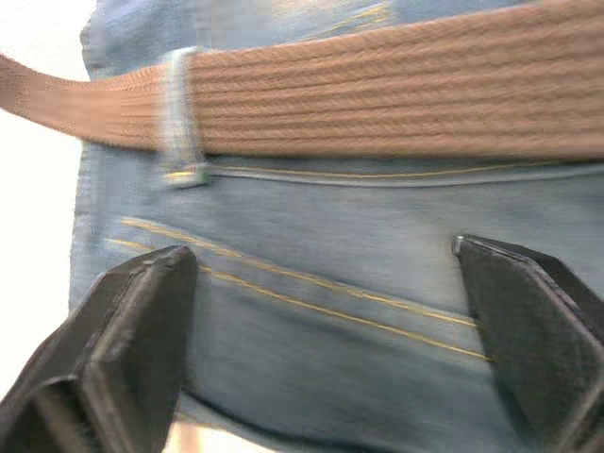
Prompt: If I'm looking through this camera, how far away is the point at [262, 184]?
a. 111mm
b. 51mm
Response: a.

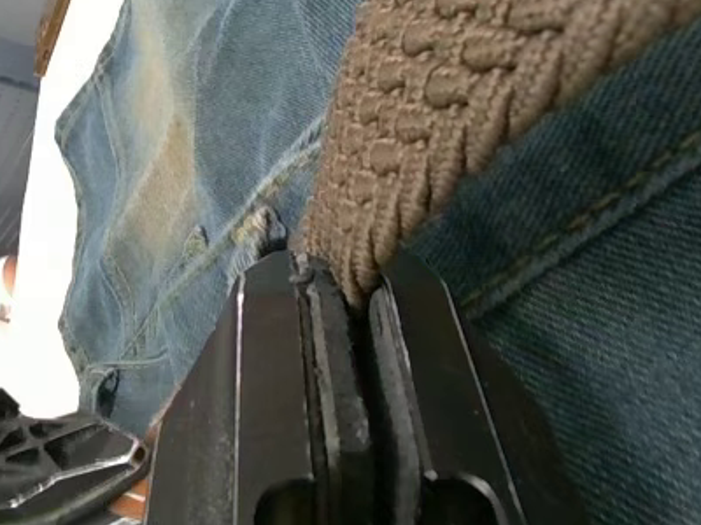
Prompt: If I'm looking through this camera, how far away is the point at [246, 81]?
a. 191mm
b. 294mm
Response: a.

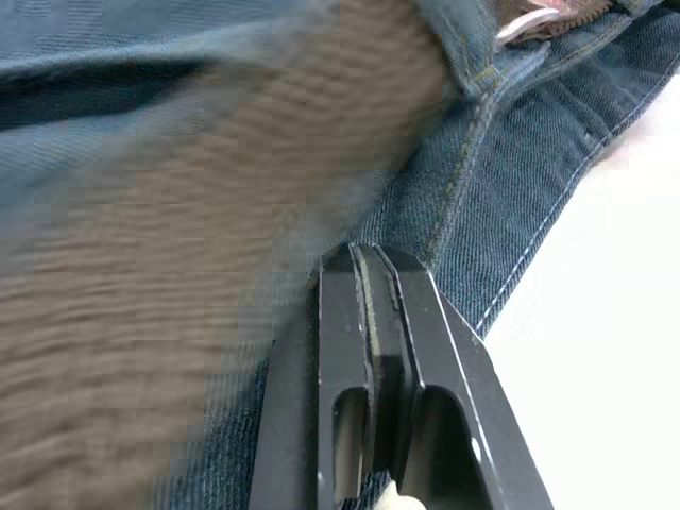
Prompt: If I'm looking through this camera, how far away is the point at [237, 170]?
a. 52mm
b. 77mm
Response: b.

